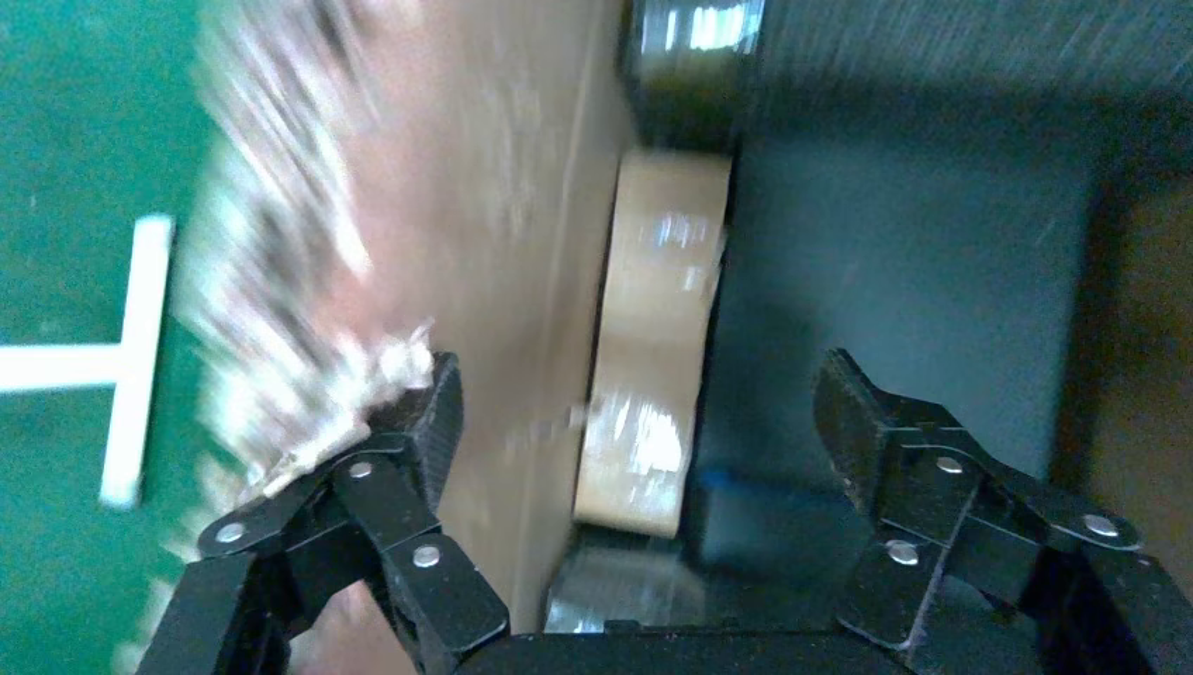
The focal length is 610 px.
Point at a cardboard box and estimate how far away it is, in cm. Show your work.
Pixel: (653, 352)
Opposite edges: (626, 531), (679, 152)
Apparent size = sqrt((679 - 626)^2 + (531 - 152)^2) = 383 px
Physical size ≈ 18.9 cm
Distance from the camera = focal length * physical size / apparent size = 610 * 18.9 / 383 = 30.1 cm
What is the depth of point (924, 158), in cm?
29.7
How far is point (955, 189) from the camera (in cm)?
29.5
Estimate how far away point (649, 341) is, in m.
0.299
